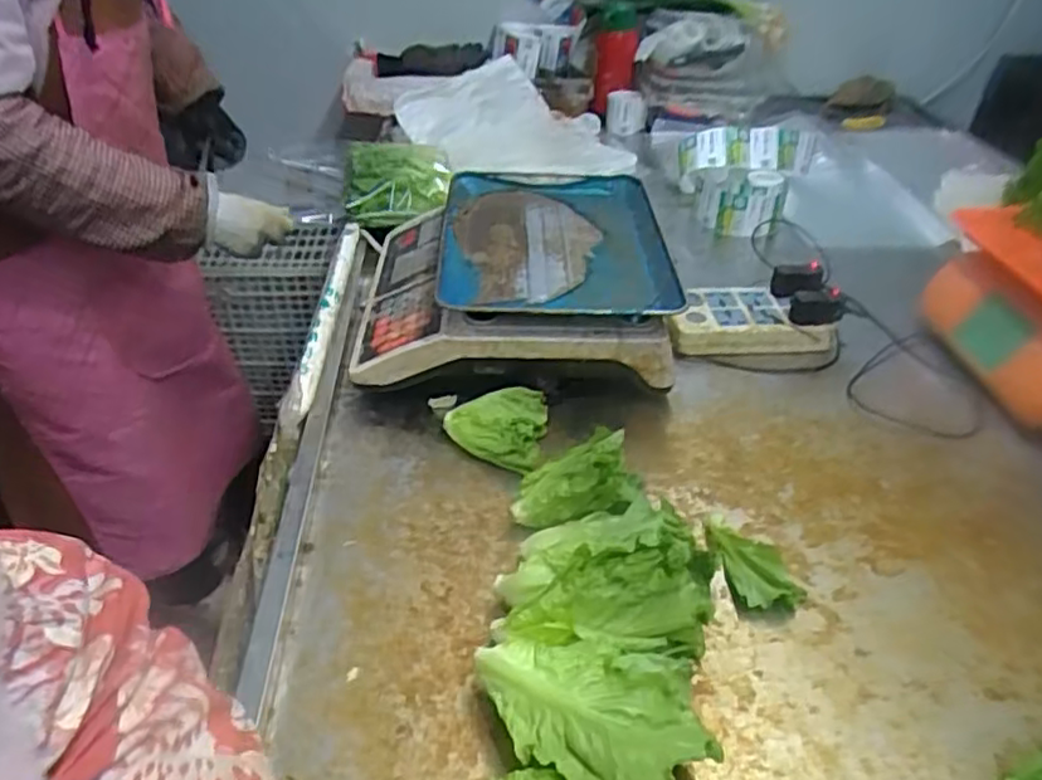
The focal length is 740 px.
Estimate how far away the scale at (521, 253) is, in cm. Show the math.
Edges: (368, 295), (685, 299)
True span ~ 35.8 cm
Apparent span = sqrt((685 - 368)**2 + (299 - 295)**2) = 317 px
Distance from the camera = focal length * true span / apparent span = 740 * 35.8 / 317 = 83.6 cm
